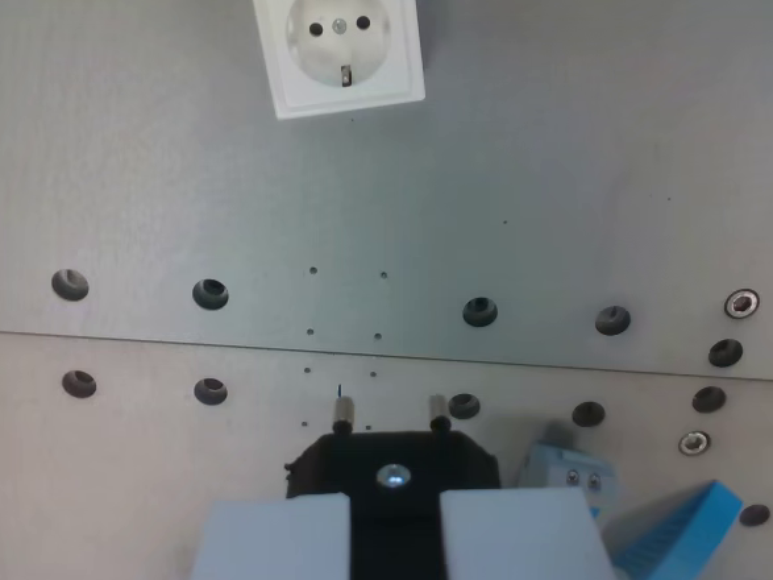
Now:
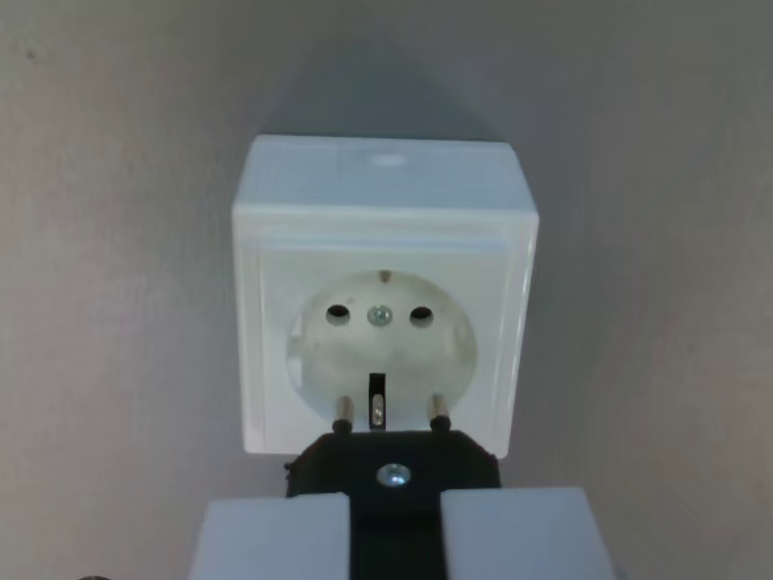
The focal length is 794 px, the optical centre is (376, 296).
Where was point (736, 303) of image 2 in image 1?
[570, 11]
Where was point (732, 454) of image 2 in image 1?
[595, 123]
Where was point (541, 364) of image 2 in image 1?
[458, 76]
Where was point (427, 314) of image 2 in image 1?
[367, 23]
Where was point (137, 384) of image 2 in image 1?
[212, 131]
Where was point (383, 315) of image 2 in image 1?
[341, 25]
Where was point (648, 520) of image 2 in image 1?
[552, 183]
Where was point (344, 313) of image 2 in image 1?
[320, 30]
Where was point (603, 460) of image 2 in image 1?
[512, 142]
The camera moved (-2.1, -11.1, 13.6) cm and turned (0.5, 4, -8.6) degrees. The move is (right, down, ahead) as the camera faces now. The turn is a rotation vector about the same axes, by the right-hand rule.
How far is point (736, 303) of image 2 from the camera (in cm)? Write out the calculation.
In image 1: (570, 11)
Lens distortion: small
Corrected for the turn = (570, 11) rotated by (-0.5, -4, 8.6) degrees = (551, 51)
Disparity in y = 51 - 303 = -252 px
Pixels from centre = 51 - 296 = -245 px
Depth = (focal length · move down - pixels from centre · move ahead) / disparity = (794 · (-11.1) - (-245) · 13.6) / (-252) = (-8813.4 - (-3332)) / (-252) = -5481.4 / (-252) = 21.8 cm
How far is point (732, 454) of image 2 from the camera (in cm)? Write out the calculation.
In image 1: (595, 123)
Lens distortion: small
Corrected for the turn = (595, 123) rotated by (-0.5, -4, 8.6) degrees = (559, 163)
Disparity in y = 163 - 454 = -291 px
Pixels from centre = 163 - 296 = -133 px
Depth = (focal length · move down - pixels from centre · move ahead) / disparity = (794 · (-11.1) - (-133) · 13.6) / (-291) = (-8813.4 - (-1808.8)) / (-291) = -7004.6 / (-291) = 24.1 cm
